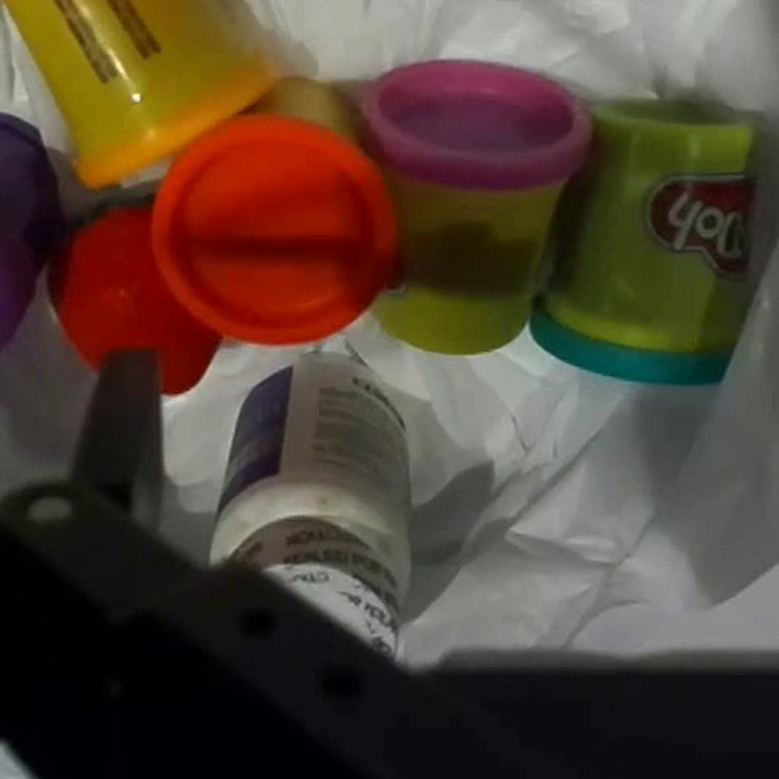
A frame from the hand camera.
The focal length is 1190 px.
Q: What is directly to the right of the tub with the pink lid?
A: A yellow-green tub with a teal lid at its bottom is directly to the right of it.
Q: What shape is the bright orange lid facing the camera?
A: The bright orange lid is round.
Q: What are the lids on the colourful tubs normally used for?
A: They are normally used to close the tubs and keep what is inside from drying out or spilling.
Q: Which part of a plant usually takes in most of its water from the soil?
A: The roots
Q: Distance from the green tub at (645, 248) to the white bottle at (337, 463)?
A: approximately 3.3 inches
Q: How much is the width of the orange-lidded tub at (276, 229)?
A: approximately 2.0 inches
